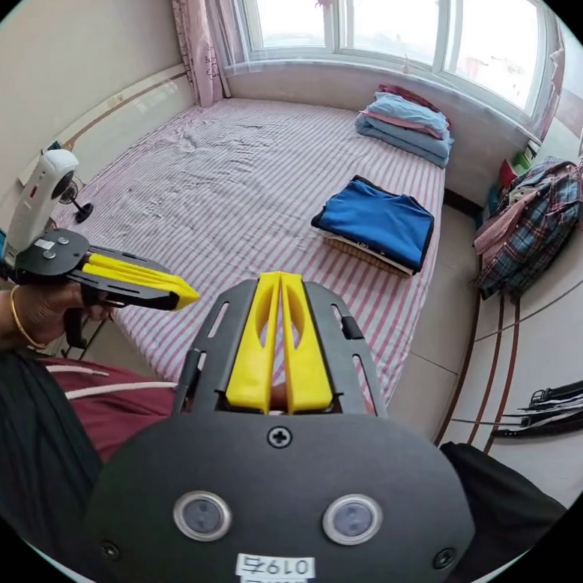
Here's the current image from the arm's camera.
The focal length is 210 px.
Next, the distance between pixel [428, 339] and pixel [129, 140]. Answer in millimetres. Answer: The real-world distance between pixel [428, 339] and pixel [129, 140] is approximately 3250 millimetres.
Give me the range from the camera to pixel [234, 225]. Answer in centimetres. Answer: From where the picture was taken, pixel [234, 225] is about 90.2 centimetres away.
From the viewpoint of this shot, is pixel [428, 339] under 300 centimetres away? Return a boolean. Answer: True
